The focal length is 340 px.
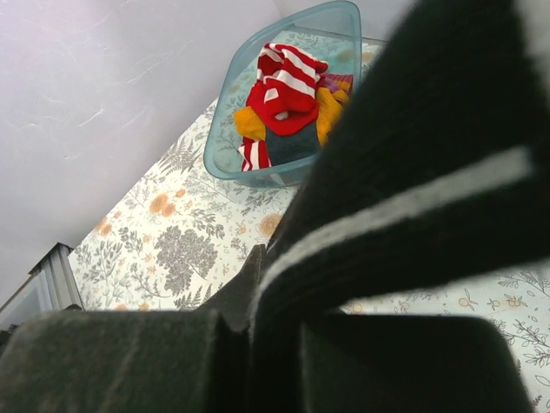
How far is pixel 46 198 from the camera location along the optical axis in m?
0.699

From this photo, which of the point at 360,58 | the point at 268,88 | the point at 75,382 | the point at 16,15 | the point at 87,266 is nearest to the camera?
the point at 75,382

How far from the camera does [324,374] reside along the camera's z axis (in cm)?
3.1

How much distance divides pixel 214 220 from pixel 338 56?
382 millimetres

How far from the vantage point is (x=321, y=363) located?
32mm

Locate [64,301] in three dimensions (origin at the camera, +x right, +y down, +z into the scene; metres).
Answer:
(-0.409, 0.184, 0.654)

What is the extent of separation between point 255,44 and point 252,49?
0.034 feet

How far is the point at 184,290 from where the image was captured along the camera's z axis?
0.519 metres

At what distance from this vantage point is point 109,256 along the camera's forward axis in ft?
2.152

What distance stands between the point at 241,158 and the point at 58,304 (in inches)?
18.22

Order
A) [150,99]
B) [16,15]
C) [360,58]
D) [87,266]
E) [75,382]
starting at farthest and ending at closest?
1. [150,99]
2. [87,266]
3. [16,15]
4. [360,58]
5. [75,382]

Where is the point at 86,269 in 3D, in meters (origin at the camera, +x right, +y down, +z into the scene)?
(-0.374, 0.126, 0.670)

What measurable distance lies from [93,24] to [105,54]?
0.050 metres

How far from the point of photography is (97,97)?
0.666m

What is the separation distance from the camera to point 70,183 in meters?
0.712

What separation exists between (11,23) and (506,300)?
0.785 meters

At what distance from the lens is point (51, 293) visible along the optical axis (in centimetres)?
68.8

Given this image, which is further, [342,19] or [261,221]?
[342,19]

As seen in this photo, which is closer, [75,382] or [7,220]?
[75,382]

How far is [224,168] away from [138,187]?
0.974ft

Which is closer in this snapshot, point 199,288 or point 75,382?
point 75,382

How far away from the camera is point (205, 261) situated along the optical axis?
53.0cm

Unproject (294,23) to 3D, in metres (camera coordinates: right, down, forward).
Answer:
(0.037, -0.338, 0.631)
